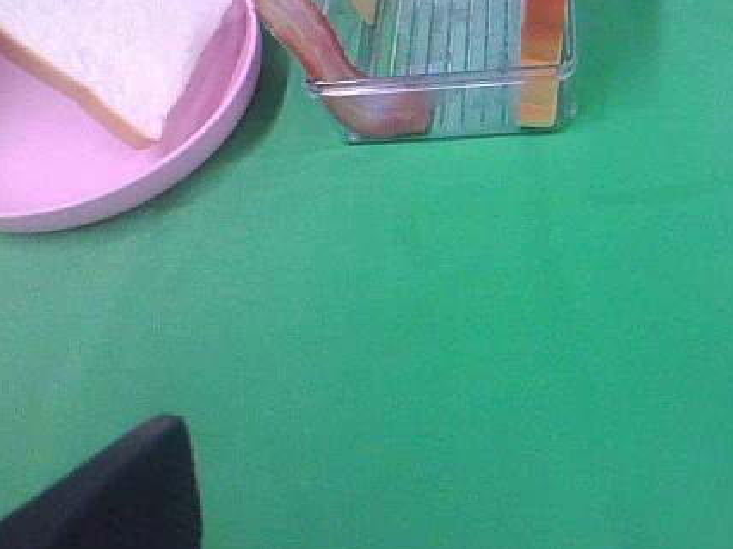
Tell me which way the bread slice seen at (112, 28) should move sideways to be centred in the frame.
Right.

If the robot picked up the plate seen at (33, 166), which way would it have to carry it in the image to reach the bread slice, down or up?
Up.

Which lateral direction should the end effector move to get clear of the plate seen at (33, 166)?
Right.

